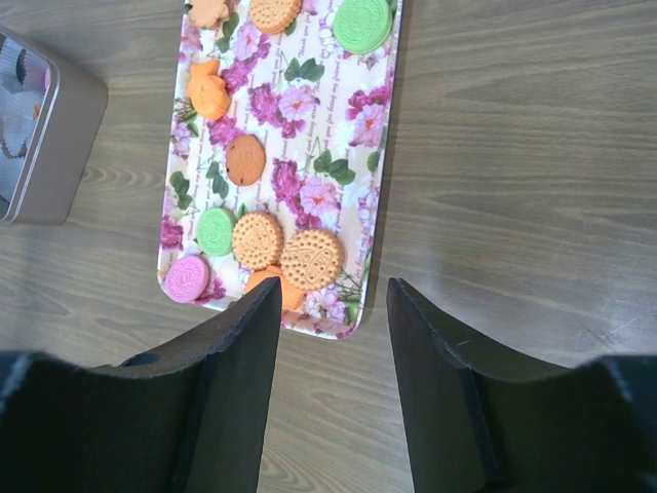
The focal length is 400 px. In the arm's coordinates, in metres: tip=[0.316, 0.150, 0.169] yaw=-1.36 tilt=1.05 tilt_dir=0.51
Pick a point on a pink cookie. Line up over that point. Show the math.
Pink cookie: at (188, 276)
Where the gripper would land: (428, 291)
Gap right in the image ≈ -0.212 m
Gap up in the image ≈ 0.013 m
Image right, in the arm's axes = (cos(yaw), sin(yaw)) = (cos(-1.36), sin(-1.36)) = (0.209, -0.978)
Image up, in the arm's axes = (-sin(yaw), cos(yaw)) = (0.978, 0.209)
Move = gap right × image right + gap up × image up = -0.212 × (0.209, -0.978) + 0.013 × (0.978, 0.209) = (-0.032, 0.210) m
Goal = tip + move = (0.316, 0.150) + (-0.032, 0.210) = (0.284, 0.360) m
Length of the move = √((-0.032)² + 0.210²) = 0.212 m
Lined up already (within 0.02 m)? 0.212 ≥ 0.02, so no
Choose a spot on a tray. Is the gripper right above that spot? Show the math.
Tray: at (313, 100)
Where the gripper would land: (428, 291)
Gap right in the image ≈ -0.083 m
Gap up in the image ≈ 0.151 m
Image right, in the arm's axes = (cos(yaw), sin(yaw)) = (cos(-1.36), sin(-1.36)) = (0.209, -0.978)
Image up, in the arm's axes = (-sin(yaw), cos(yaw)) = (0.978, 0.209)
Move = gap right × image right + gap up × image up = -0.083 × (0.209, -0.978) + 0.151 × (0.978, 0.209) = (0.130, 0.113) m
Goal = tip + move = (0.316, 0.150) + (0.130, 0.113) = (0.446, 0.263) m
Length of the move = √(0.130² + 0.113²) = 0.172 m
Lined up (within 0.02 m)? 0.172 ≥ 0.02, so no
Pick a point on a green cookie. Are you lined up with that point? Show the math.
Green cookie: at (363, 21)
Where the gripper would land: (428, 291)
Gap right in the image ≈ -0.035 m
Gap up in the image ≈ 0.198 m
Image right, in the arm's axes = (cos(yaw), sin(yaw)) = (cos(-1.36), sin(-1.36)) = (0.209, -0.978)
Image up, in the arm's axes = (-sin(yaw), cos(yaw)) = (0.978, 0.209)
Move = gap right × image right + gap up × image up = -0.035 × (0.209, -0.978) + 0.198 × (0.978, 0.209) = (0.186, 0.076) m
Goal = tip + move = (0.316, 0.150) + (0.186, 0.076) = (0.502, 0.226) m
Length of the move = √(0.186² + 0.076²) = 0.201 m
Lined up (within 0.02 m)? 0.201 ≥ 0.02, so no
